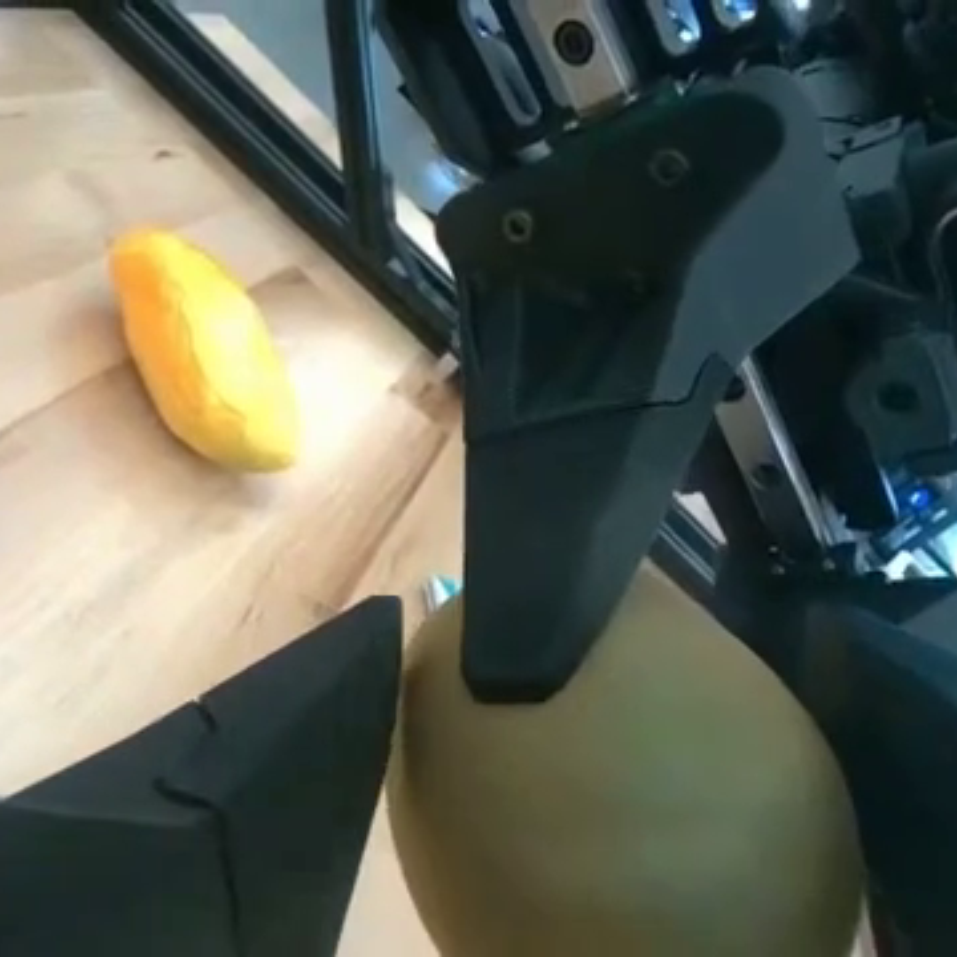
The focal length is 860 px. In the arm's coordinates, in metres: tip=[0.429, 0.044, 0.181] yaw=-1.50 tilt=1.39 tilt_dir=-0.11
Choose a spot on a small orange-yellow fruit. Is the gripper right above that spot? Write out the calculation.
Small orange-yellow fruit: pixel (200, 344)
Spot straight below the gripper: (621, 629)
Offset right in the image: about -0.055 m
Offset up in the image: about 0.234 m
Image right, in the arm's axes = (cos(yaw), sin(yaw)) = (cos(-1.50), sin(-1.50)) = (0.071, -0.997)
Image up, in the arm's axes = (-sin(yaw), cos(yaw)) = (0.997, 0.071)
Move = offset right * image right + offset up * image up = -0.055 * (0.071, -0.997) + 0.234 * (0.997, 0.071) = (0.229, 0.071) m
Goal = tip + move = (0.429, 0.044) + (0.229, 0.071) = (0.658, 0.115) m
Length of the move = sqrt(0.229^2 + 0.071^2) = 0.240 m
Lined up (within 0.02 m)? 0.240 >= 0.02, so no
